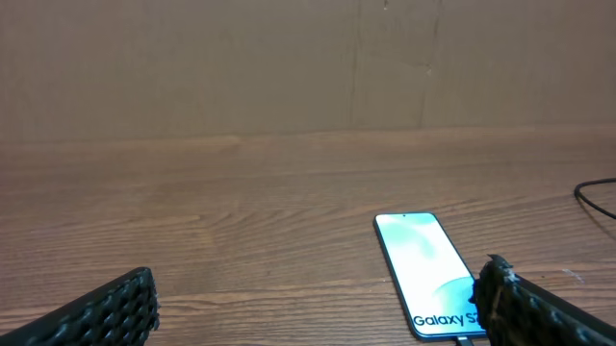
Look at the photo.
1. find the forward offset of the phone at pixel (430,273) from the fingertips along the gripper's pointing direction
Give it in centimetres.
15.9cm
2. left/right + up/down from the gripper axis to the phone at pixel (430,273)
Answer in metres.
0.119m to the right; 0.148m down
